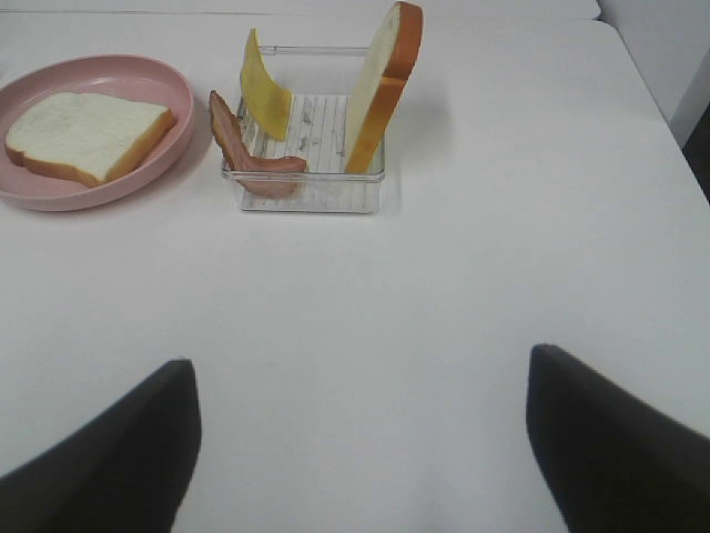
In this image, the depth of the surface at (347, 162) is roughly 48.6 centimeters.
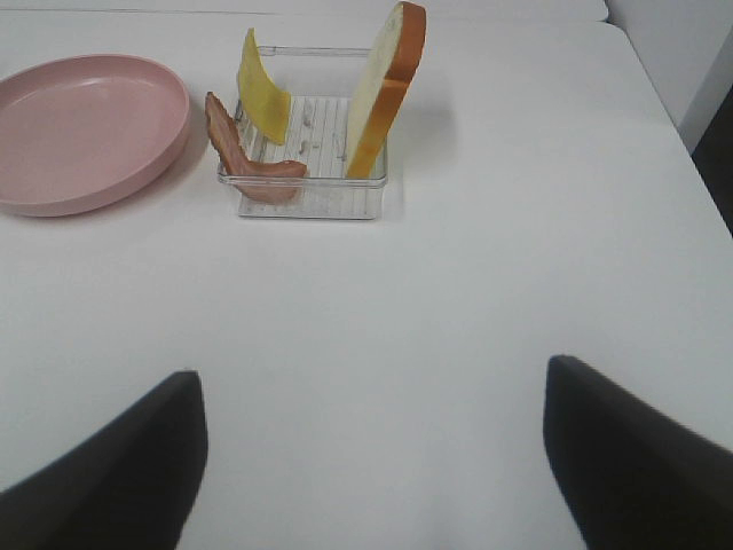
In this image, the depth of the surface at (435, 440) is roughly 35.5 centimeters.
